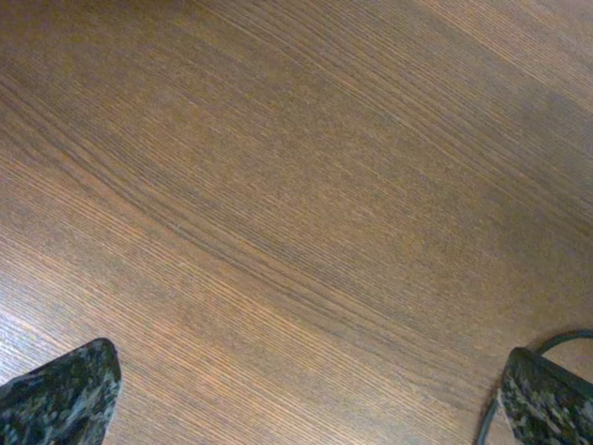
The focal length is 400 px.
Prompt: Is the spot at [346, 235] less than 10 cm away from where the picture was taken?
Response: No

Prompt: From the camera, how far is the spot at [315, 120]? I need it in cm. A rough figure will do.
Response: 32 cm

Prompt: Distance between the spot at [268, 230] and the spot at [315, 120] please
I need it in cm. A rough figure will do.
Response: 9 cm

Prompt: what depth is the spot at [268, 230] at
I need it in cm. A rough figure will do.
Response: 31 cm

Prompt: Estimate the distance that separates the spot at [59, 315] and the spot at [370, 205]. I need it in cm. A rough figure will do.
Response: 24 cm

